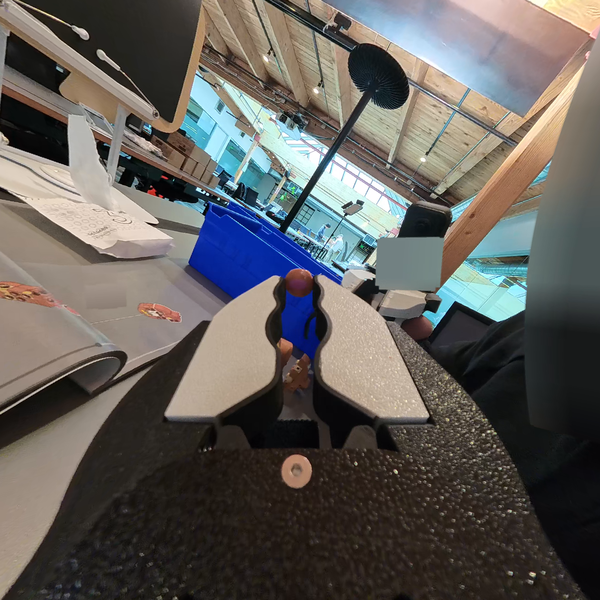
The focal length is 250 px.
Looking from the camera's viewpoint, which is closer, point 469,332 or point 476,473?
point 476,473

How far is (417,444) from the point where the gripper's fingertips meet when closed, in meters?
0.100

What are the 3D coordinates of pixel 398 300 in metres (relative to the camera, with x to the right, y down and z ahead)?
(0.071, 0.000, 0.181)

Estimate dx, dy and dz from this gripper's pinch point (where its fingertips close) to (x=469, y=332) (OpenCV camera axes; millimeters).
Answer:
(614, 130, 770)

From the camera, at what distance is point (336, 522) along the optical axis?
0.043 meters

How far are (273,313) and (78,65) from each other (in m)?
0.483

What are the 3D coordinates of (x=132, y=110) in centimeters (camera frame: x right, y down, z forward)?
(-27.8, -31.5, 41.9)

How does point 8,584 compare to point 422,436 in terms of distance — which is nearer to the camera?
point 422,436

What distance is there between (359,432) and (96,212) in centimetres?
38.2

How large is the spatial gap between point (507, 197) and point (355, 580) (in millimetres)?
2101

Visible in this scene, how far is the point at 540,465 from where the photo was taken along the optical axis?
0.726 feet

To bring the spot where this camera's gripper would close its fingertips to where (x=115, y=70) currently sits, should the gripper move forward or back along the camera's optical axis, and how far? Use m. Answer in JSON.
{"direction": "forward", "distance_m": 0.234}

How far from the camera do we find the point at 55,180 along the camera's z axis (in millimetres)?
349

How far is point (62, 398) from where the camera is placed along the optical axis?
14.0 centimetres

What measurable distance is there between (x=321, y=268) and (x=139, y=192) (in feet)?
1.497

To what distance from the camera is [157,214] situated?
0.521 meters

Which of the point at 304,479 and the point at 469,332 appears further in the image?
the point at 469,332

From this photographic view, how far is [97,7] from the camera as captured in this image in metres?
0.334

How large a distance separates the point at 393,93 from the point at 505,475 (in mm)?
1909

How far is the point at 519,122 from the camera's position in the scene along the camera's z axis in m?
2.713

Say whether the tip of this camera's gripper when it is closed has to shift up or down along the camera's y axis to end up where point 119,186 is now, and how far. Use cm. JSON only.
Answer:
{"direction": "up", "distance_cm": 22.8}

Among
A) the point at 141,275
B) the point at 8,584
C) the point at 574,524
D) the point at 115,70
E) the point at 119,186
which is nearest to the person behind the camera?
the point at 8,584

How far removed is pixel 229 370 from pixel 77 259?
268 millimetres

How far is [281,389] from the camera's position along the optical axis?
0.077m

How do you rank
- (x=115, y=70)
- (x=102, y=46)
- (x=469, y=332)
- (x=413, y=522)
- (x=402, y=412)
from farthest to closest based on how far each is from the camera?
(x=469, y=332) → (x=115, y=70) → (x=102, y=46) → (x=402, y=412) → (x=413, y=522)

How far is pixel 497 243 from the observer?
13.792 feet

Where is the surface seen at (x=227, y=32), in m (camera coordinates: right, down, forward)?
(-1.428, -5.260, 4.947)
